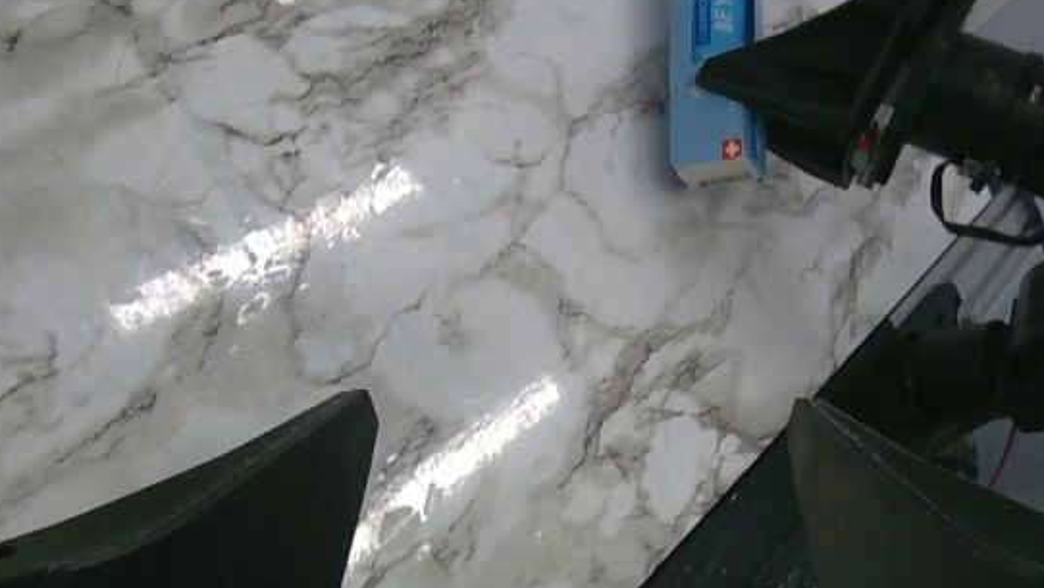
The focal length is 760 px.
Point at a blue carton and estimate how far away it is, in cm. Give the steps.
Pixel: (715, 0)
Opposite edges: (671, 34), (758, 31)
Size in pixels = √((758 - 671)² + (34 - 31)²) = 87 px
Real size ≈ 4.5 cm
Distance = focal length × real size / size in pixels = 760 × 4.5 / 87 = 39.3 cm
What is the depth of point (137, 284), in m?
0.24
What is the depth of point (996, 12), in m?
0.64
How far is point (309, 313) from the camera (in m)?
0.27
